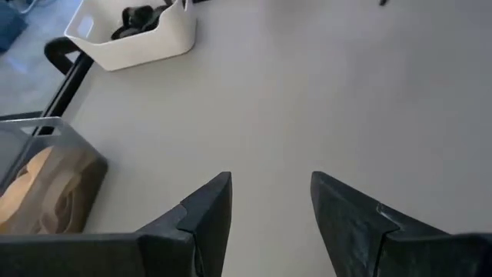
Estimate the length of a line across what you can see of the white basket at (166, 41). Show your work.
Real span ≈ 20.5 cm
Opposite edges: (65, 35), (194, 35)
Apparent span = 194 - 65 = 129 px
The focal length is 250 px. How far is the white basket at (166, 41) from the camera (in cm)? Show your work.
Distance from the camera = focal length × real span / apparent span = 250 × 20.5 / 129 = 39.7 cm
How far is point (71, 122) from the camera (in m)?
0.40
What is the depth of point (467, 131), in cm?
25.0
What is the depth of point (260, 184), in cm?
27.2
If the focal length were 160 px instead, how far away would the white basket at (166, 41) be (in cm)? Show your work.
Distance from the camera = focal length × real span / apparent span = 160 × 20.5 / 129 = 25.4 cm
